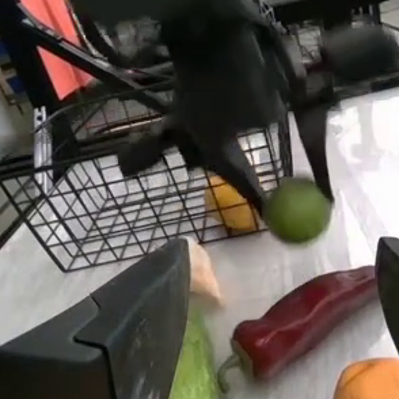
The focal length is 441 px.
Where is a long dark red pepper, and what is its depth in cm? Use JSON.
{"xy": [299, 321], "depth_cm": 26.9}
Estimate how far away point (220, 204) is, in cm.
42.0
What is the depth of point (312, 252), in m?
0.376
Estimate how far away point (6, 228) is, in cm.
57.3
